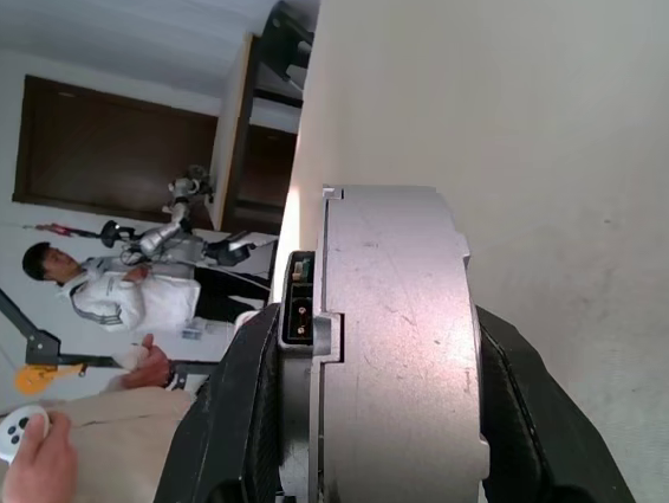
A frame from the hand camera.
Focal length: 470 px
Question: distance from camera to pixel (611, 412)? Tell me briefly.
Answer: The camera is separated from pixel (611, 412) by 21 cm.

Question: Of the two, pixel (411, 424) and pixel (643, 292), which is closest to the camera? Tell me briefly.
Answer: In the comparison between pixel (411, 424) and pixel (643, 292), the closer to the camera is pixel (411, 424).

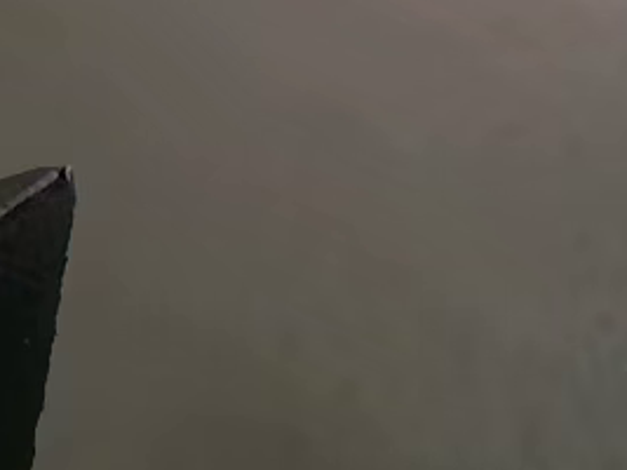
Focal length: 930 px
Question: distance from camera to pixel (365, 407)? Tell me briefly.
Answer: The camera is separated from pixel (365, 407) by 17 cm.

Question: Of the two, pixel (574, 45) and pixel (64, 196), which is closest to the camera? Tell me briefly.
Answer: In the comparison between pixel (574, 45) and pixel (64, 196), the closer to the camera is pixel (64, 196).

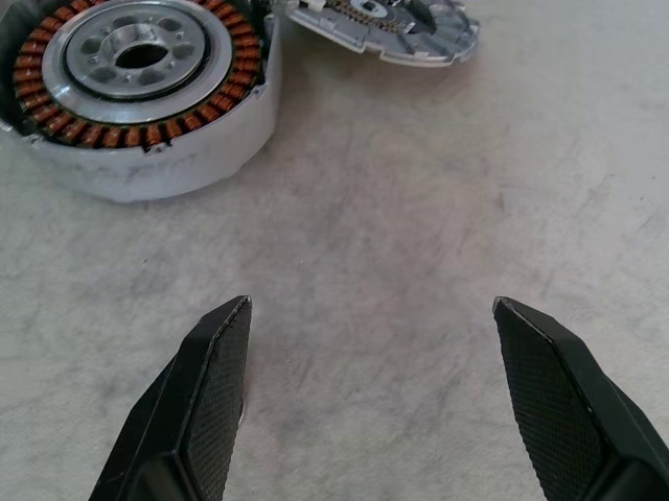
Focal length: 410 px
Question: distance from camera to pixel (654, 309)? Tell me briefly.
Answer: The camera is separated from pixel (654, 309) by 15 cm.

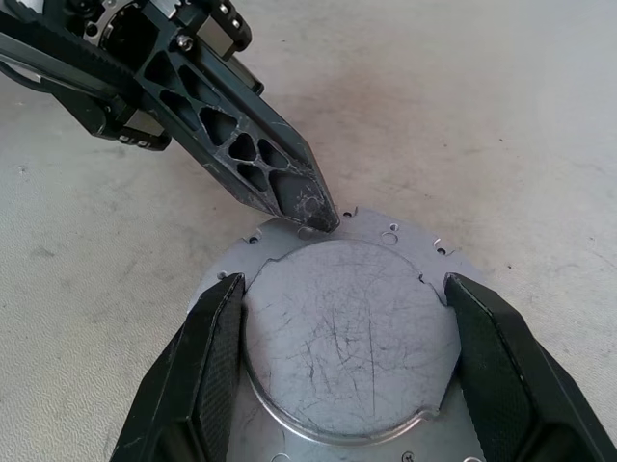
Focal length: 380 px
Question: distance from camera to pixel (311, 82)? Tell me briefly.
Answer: The camera is separated from pixel (311, 82) by 22 cm.

